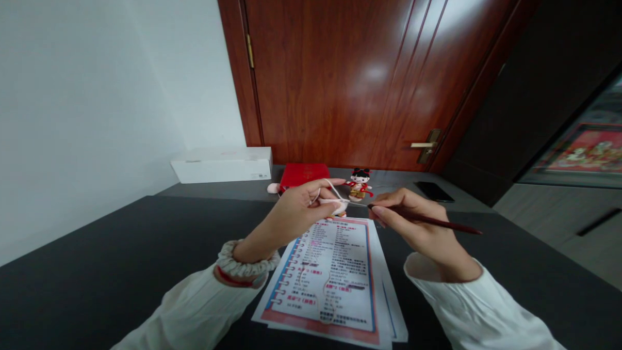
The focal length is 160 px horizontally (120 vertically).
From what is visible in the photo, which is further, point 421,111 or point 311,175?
point 421,111

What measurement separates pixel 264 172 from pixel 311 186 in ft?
1.793

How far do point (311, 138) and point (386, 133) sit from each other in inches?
14.93

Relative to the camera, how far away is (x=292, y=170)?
643 mm

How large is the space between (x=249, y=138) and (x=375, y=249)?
831mm

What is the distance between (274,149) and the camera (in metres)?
0.917

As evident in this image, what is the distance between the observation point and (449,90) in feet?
2.111

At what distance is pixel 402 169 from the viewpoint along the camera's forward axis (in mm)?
908

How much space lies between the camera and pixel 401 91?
67.5cm

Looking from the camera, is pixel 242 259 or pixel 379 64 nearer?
pixel 242 259

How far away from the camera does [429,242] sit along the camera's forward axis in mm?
150

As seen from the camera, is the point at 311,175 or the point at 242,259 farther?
the point at 311,175

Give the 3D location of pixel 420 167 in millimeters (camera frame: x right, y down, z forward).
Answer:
(611, -55, 870)

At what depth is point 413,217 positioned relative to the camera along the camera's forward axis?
16.2cm

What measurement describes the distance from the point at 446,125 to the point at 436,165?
10.63 inches

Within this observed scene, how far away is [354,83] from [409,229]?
0.798m

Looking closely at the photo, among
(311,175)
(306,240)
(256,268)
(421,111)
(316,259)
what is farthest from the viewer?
(421,111)

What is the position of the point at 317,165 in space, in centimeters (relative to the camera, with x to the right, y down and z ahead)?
(3.0, -5.3, 70.9)

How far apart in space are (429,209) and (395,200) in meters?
0.032

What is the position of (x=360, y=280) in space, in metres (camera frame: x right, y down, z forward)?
(0.097, 0.273, 0.315)

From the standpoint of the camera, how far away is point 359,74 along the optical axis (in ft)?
2.169

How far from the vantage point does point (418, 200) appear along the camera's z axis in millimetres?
155

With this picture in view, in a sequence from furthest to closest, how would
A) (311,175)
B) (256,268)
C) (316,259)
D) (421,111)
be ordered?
(421,111) > (311,175) > (316,259) > (256,268)
